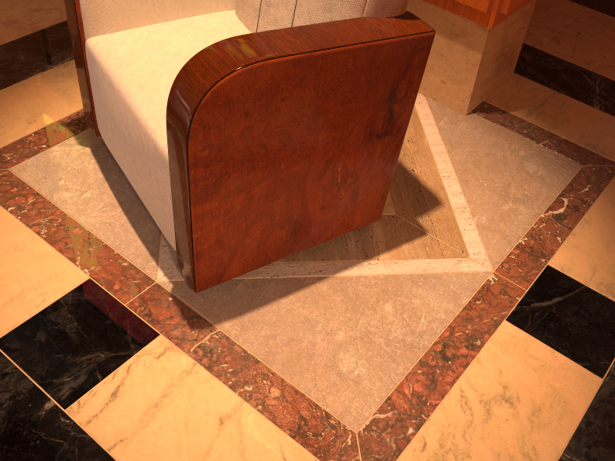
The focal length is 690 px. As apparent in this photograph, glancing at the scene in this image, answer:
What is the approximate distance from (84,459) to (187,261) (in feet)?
1.44

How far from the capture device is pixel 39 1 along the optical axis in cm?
252

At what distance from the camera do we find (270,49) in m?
1.25

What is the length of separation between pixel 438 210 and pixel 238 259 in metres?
0.61

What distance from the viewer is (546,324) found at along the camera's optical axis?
1.60 metres

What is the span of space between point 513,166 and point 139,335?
1182mm

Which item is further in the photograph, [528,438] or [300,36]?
[528,438]

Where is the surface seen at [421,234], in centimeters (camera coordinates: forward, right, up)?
(179, 30, -1)

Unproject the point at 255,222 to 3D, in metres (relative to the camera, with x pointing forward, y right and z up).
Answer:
(1.49, -0.11, 0.02)

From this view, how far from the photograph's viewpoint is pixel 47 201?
1779mm

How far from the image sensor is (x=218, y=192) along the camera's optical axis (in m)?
1.37

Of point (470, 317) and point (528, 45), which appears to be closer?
point (470, 317)

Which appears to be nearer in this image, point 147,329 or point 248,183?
point 248,183

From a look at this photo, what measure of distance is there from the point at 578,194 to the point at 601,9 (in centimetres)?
130

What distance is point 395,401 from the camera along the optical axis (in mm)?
1430

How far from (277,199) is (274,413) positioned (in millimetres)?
441

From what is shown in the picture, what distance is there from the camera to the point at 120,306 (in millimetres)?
1558

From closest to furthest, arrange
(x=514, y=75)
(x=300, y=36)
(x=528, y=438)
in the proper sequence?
(x=300, y=36), (x=528, y=438), (x=514, y=75)

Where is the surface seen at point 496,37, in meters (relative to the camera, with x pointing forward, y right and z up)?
(2.06, 0.58, 0.59)

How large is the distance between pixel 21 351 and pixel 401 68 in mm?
987

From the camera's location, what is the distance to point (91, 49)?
167cm

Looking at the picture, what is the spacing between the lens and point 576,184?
1983mm

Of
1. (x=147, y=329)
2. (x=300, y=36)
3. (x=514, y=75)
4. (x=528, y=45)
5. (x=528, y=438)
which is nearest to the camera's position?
(x=300, y=36)
